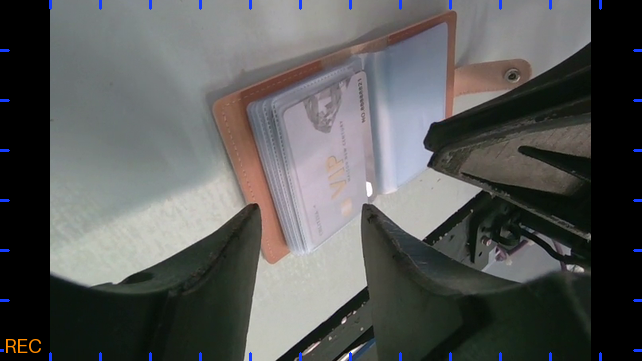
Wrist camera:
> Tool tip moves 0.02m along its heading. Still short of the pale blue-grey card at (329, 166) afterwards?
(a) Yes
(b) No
a
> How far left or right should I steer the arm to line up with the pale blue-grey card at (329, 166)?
right: 0.01m
